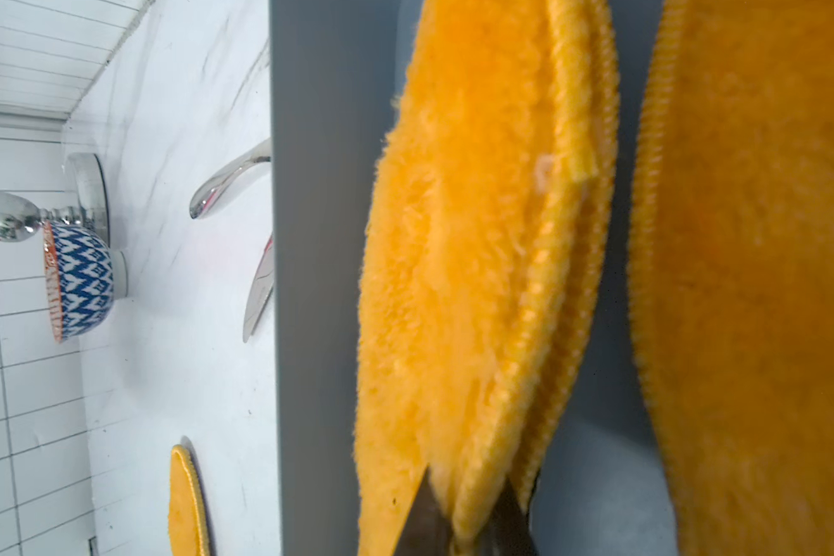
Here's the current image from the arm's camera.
[request] Along the gripper's pointing direction, how far is the fingertip plane from the knife at (250, 322)?
a) 6.6 centimeters
b) 13.5 centimeters
[reply] b
[request] left or right to line up w/ the knife at (250, 322)?
a) right
b) left
[reply] b
